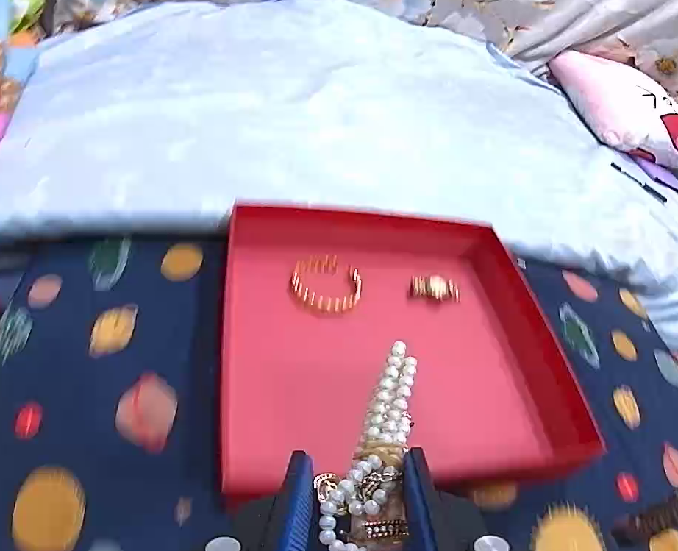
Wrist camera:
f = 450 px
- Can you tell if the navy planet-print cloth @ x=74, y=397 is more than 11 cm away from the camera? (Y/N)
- Y.
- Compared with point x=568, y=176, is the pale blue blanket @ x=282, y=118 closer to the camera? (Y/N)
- Y.
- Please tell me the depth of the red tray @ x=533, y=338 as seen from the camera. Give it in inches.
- 13.4 in.
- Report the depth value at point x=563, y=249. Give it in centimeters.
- 46.3 cm.
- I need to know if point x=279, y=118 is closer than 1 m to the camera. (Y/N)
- Y.
